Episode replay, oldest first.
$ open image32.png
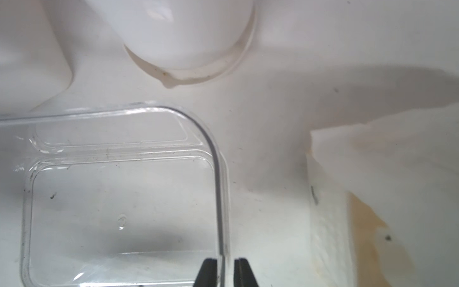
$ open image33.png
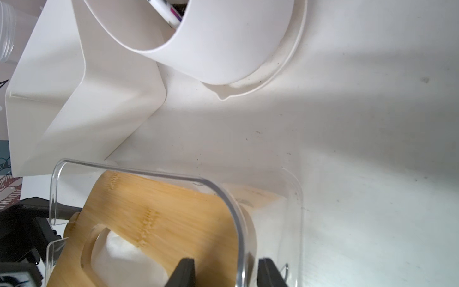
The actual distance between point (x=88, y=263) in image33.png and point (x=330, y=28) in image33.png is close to 24.1 cm.
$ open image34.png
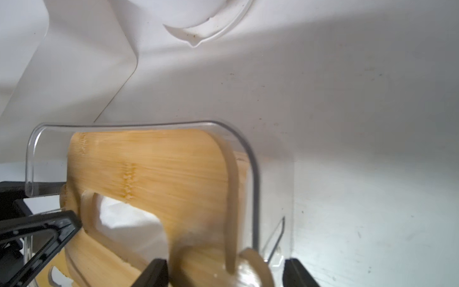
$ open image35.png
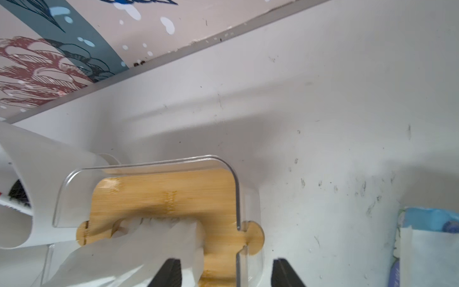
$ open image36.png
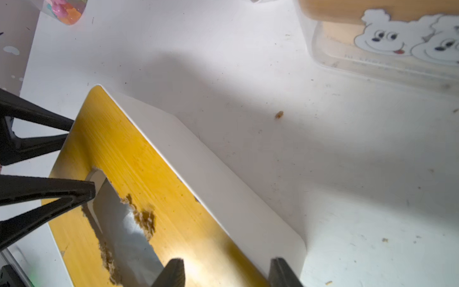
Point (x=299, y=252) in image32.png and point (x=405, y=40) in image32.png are 20.0 cm apart.
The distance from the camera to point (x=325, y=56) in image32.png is 19.6 cm.
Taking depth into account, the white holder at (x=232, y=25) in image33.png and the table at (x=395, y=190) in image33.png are 14.3 cm apart.
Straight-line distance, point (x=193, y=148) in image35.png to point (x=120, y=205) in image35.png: 11.6 cm.
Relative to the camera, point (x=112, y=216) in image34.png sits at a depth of 13.8 cm.
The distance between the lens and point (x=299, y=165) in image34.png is 17.8 cm.
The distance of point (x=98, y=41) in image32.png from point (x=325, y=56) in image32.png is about 20.9 cm.
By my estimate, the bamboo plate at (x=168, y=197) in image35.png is 19.9 cm from the camera.
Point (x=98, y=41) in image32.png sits 19.6 cm from the camera.
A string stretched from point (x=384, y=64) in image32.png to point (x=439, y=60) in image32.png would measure 4.8 cm.
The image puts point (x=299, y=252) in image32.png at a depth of 17.3 cm.
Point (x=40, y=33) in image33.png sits 24.9 cm from the camera.
